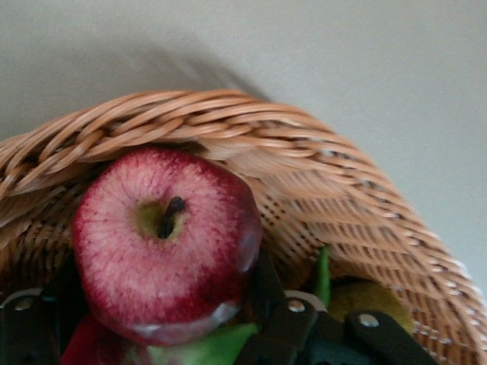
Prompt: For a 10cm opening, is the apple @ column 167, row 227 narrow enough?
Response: Yes.

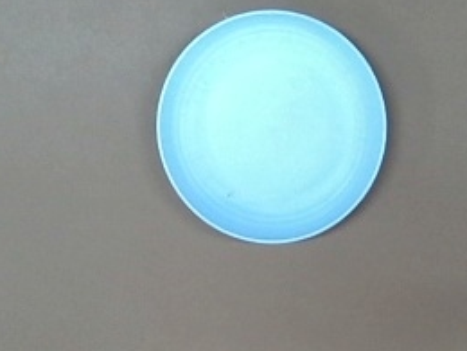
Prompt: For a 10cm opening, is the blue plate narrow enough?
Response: No.

